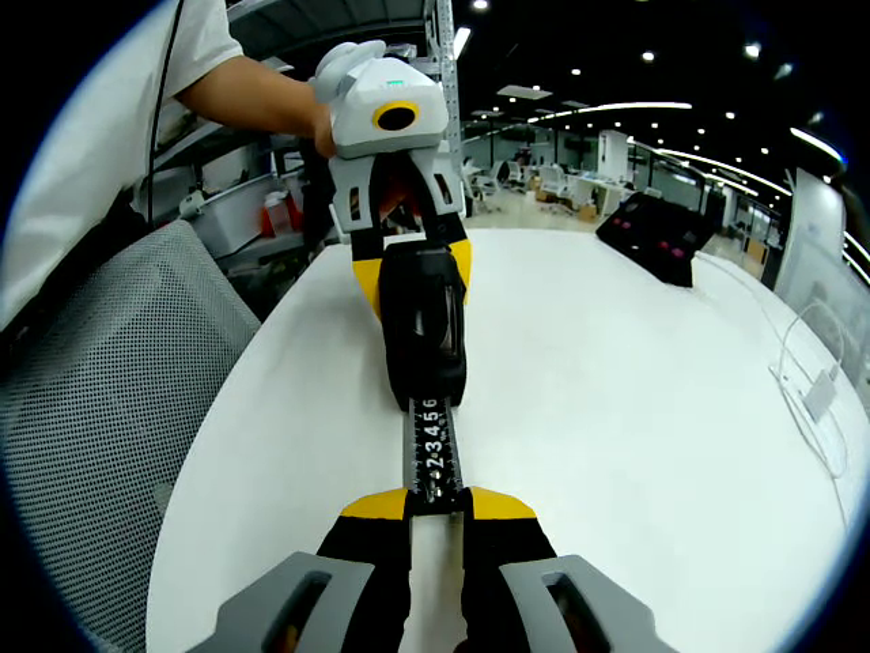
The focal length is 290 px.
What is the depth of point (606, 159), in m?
3.532
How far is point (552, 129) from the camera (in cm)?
404.4
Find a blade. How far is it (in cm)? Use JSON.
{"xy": [432, 475], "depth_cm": 12.0}
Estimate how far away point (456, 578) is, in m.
0.093
